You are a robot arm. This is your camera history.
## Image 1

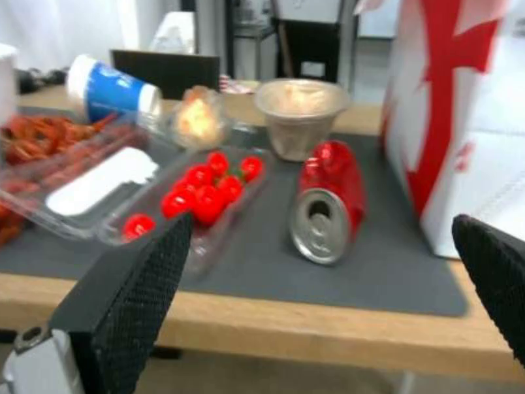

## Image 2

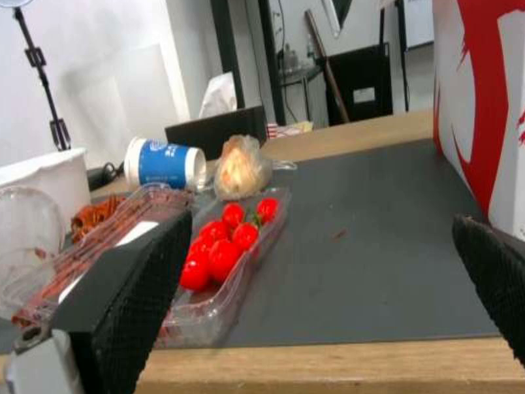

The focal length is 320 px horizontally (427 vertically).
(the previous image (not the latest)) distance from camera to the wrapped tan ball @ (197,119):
479 millimeters
